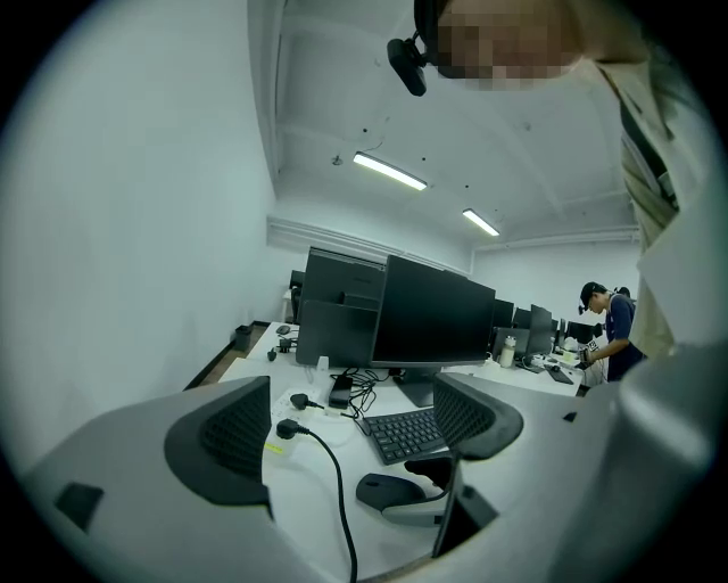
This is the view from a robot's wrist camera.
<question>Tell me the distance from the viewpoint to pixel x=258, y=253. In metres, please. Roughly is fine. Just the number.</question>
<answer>2.7</answer>
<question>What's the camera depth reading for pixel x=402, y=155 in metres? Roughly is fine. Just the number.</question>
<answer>2.4</answer>
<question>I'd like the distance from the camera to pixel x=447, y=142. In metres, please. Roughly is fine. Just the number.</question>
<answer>1.9</answer>
